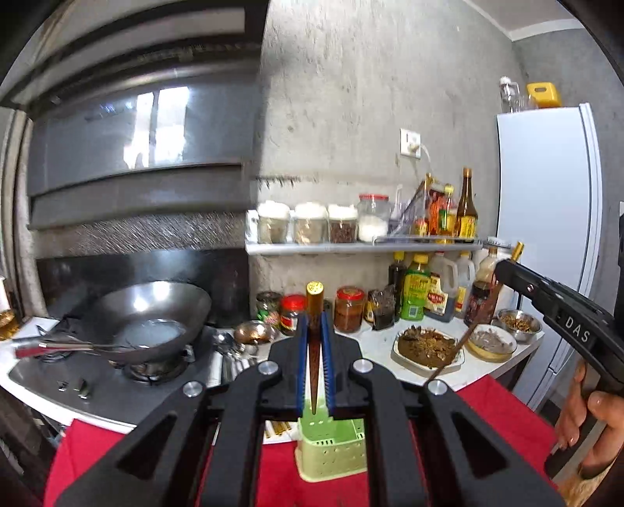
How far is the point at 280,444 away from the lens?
33.1 centimetres

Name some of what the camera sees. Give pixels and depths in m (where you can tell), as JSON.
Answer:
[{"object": "red cloth", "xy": [90, 456]}, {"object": "pale-green perforated plastic utensil holder", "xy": [332, 449], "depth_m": 0.232}, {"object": "steel wok", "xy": [156, 316], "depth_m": 0.566}]

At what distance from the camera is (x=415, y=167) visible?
731 mm

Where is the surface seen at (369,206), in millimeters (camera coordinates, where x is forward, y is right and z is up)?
(630, 160, 154)

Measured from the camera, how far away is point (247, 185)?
1.935ft

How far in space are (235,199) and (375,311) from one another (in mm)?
546

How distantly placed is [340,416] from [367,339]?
0.673 meters

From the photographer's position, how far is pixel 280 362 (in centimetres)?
8.5

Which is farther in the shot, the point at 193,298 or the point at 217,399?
the point at 193,298

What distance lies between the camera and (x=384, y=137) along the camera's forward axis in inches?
26.75

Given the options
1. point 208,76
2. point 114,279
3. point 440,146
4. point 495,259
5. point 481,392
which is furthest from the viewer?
point 440,146

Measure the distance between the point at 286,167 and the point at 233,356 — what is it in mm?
538

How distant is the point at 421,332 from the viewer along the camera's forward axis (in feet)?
2.194

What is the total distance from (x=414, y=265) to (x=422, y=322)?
21.1 cm

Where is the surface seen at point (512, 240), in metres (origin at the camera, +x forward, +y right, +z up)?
(0.802, 0.910, 0.103)

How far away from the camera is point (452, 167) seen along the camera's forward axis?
2.511 feet

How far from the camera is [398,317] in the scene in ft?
2.602

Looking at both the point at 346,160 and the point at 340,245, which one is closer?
the point at 340,245
